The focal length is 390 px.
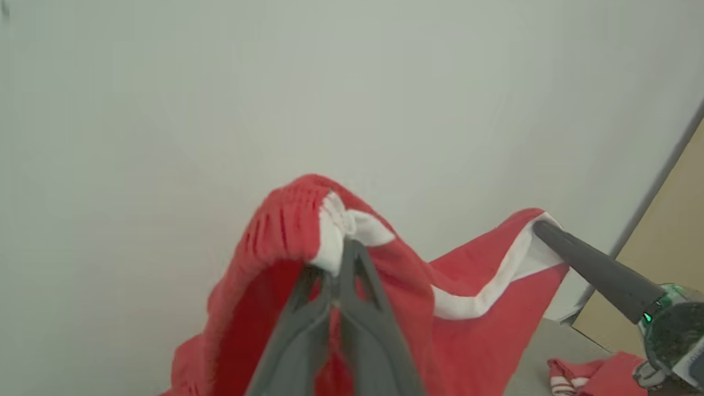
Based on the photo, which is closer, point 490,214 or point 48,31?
point 48,31

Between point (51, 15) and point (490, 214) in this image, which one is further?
point (490, 214)

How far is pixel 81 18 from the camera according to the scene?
0.21m

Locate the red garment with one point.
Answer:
(498,314)

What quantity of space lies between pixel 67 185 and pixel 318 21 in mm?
210

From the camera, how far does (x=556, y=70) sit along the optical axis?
1.798ft

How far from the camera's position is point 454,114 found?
44.9 cm

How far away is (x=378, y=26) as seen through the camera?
1.124ft

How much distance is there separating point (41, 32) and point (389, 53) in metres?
0.26

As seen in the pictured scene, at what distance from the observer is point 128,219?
263 mm

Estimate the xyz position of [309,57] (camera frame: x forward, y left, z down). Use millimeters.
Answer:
(312, 33, -108)

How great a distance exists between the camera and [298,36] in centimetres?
30.0

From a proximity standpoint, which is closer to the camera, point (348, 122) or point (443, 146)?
point (348, 122)

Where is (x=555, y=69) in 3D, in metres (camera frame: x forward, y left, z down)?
(0.546, -0.271, -0.170)

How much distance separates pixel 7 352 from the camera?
23.7 centimetres

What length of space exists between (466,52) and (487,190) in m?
0.21

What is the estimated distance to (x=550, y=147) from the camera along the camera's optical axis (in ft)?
2.05

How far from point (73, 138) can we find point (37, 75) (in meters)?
0.04
